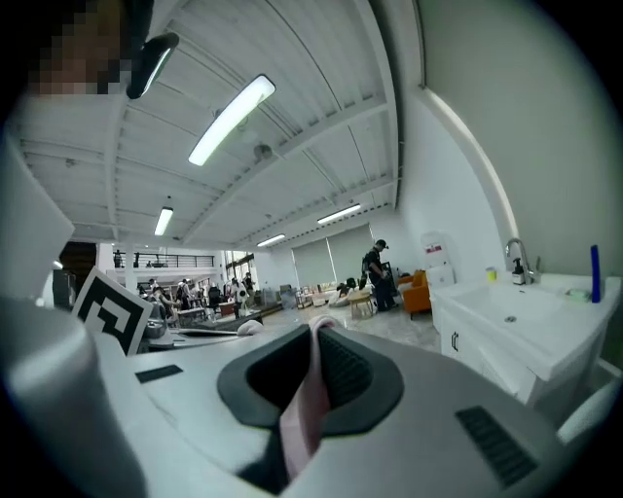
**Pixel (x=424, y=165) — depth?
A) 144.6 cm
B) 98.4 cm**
A

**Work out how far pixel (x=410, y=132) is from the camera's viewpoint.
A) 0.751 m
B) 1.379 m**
B

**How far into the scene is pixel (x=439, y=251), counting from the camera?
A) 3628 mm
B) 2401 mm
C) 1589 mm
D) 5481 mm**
C

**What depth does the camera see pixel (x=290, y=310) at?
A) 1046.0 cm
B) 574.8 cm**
B

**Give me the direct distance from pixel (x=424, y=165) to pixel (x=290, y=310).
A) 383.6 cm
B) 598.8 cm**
B

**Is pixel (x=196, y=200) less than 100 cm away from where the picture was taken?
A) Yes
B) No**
B

